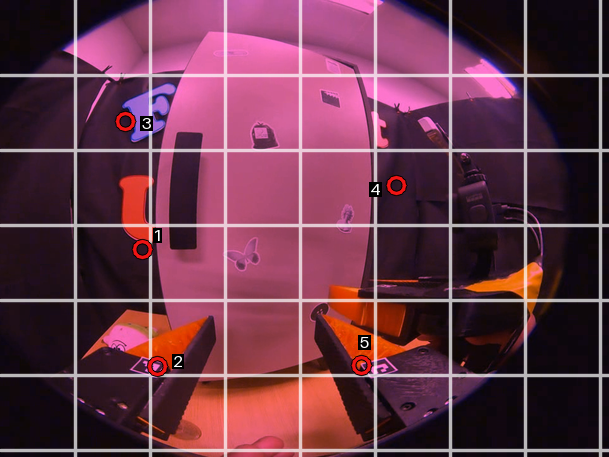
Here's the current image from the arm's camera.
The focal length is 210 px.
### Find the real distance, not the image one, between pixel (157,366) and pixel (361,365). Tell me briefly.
Straight-line distance, pixel (157,366) to pixel (361,365): 97 mm.

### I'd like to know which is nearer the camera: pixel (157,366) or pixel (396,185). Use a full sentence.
Between pixel (157,366) and pixel (396,185), the one closer to the camera is pixel (157,366).

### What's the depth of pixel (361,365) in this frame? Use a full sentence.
The z-distance from the camera to pixel (361,365) is 74 mm.

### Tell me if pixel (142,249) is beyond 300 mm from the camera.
yes

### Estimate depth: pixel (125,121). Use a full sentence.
In camera coordinates, pixel (125,121) has a depth of 482 mm.

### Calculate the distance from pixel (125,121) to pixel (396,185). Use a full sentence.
A string stretched from pixel (125,121) to pixel (396,185) would measure 1369 mm.

